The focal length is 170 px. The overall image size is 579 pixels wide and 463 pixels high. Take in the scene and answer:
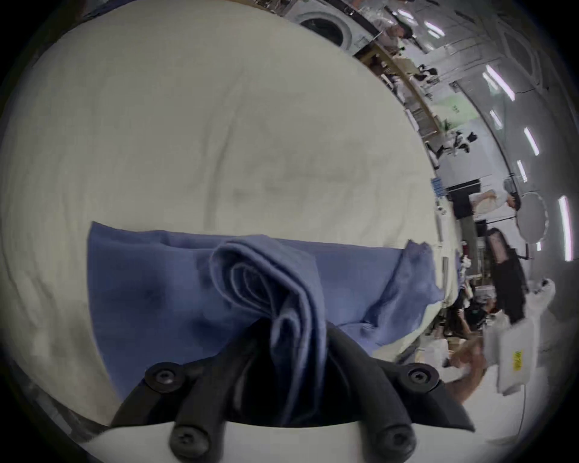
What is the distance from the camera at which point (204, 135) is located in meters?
0.11

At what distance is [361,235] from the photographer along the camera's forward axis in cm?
19.0

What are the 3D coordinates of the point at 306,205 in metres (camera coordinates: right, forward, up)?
(0.015, 0.154, 0.024)

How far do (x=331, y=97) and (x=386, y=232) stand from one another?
0.24 metres

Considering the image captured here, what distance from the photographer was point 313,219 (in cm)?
15.5

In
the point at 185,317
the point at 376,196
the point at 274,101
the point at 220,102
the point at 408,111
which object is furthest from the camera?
the point at 408,111

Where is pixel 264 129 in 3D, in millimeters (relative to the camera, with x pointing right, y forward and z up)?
(-24, 144, 98)

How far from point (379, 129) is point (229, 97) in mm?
330

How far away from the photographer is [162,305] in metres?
0.07

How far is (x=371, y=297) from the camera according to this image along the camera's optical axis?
0.14m

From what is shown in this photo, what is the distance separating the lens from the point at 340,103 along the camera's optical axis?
0.780 ft

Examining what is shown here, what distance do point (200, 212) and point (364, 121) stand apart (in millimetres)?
335

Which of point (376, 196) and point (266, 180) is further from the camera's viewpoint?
point (376, 196)

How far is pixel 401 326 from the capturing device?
0.14 meters

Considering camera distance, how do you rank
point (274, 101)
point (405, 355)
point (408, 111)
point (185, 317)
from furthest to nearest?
1. point (408, 111)
2. point (405, 355)
3. point (274, 101)
4. point (185, 317)

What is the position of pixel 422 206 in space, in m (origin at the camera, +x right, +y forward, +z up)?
(0.354, 0.368, 0.069)

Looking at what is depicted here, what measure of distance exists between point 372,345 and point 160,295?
7.06 inches

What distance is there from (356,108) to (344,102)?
3.7cm

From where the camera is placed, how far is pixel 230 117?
0.13 m

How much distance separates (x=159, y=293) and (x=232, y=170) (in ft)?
0.32

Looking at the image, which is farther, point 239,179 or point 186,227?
point 239,179

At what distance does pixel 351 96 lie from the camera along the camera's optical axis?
0.28 m

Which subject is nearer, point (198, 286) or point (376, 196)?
point (198, 286)
